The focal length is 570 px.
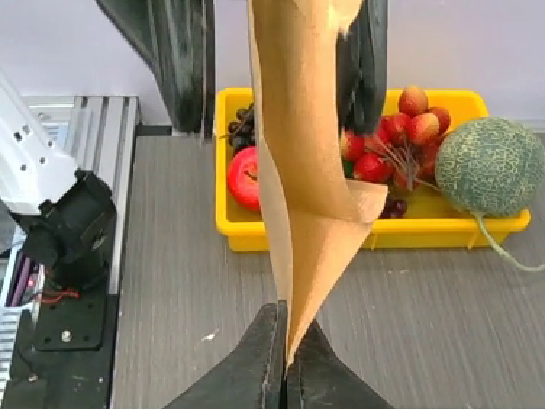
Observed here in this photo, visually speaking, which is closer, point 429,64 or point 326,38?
point 326,38

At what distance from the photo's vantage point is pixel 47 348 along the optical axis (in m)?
0.588

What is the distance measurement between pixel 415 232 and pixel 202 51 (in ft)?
1.868

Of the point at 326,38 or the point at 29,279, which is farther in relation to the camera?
the point at 29,279

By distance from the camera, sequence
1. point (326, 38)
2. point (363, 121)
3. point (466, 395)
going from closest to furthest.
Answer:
point (326, 38) → point (363, 121) → point (466, 395)

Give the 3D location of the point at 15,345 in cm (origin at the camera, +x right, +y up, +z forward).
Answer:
(-26.9, -14.8, 59.3)

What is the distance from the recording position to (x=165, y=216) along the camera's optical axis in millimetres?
719

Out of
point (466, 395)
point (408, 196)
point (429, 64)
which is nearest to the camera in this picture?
point (466, 395)

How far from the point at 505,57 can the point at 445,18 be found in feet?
0.406

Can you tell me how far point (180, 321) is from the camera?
62.3 centimetres

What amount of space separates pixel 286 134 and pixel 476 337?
0.577m

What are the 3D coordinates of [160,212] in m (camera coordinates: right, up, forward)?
(-0.141, -0.011, 0.724)

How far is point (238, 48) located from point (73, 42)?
222 mm

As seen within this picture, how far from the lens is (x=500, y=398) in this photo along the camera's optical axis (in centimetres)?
57.5

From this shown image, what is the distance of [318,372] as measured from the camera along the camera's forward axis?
0.314ft

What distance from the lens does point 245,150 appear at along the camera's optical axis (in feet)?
2.293

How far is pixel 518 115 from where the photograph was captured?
929mm

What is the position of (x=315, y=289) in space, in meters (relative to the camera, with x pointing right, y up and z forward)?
(0.009, -0.018, 0.117)

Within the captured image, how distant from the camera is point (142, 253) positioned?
26.86 inches

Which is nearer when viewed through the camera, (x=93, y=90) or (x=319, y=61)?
(x=319, y=61)

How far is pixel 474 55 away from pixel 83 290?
63.3 cm

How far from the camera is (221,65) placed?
83.2 cm

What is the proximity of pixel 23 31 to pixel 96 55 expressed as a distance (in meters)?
0.093
